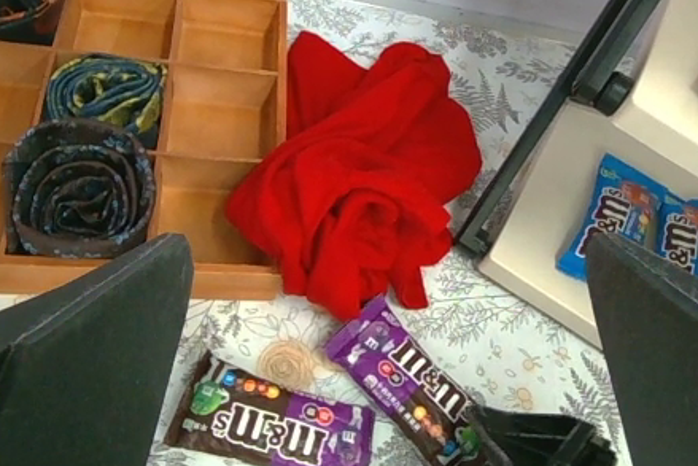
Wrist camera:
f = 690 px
Out of the purple candy bag at (372, 349) and the floral cloth at (523, 365), the TCP is closer to the purple candy bag.
